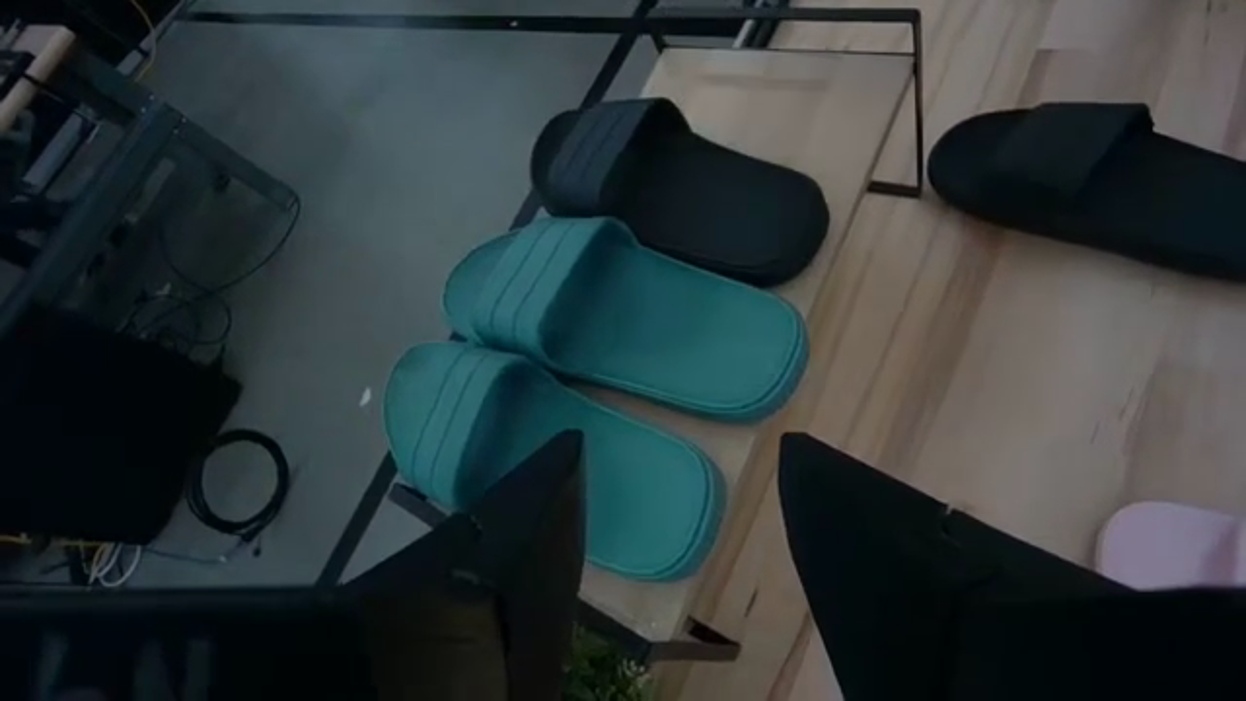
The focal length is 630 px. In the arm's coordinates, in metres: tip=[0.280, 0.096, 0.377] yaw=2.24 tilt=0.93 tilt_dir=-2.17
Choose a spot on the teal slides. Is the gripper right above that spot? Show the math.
Teal slides: at (623, 310)
Where the gripper would land: (864, 648)
Gap right in the image: about -0.099 m
Gap up in the image: about 0.186 m
Image right, in the arm's axes = (cos(yaw), sin(yaw)) = (cos(2.24), sin(2.24)) = (-0.620, 0.784)
Image up, in the arm's axes = (-sin(yaw), cos(yaw)) = (-0.784, -0.620)
Move = gap right * image right + gap up * image up = -0.099 * (-0.620, 0.784) + 0.186 * (-0.784, -0.620) = (-0.084, -0.193) m
Goal = tip + move = (0.280, 0.096) + (-0.084, -0.193) = (0.196, -0.097) m
Distance to move = sqrt((-0.084)^2 + (-0.193)^2) = 0.210 m
Lined up (within 0.02 m)? 0.210 >= 0.02, so no
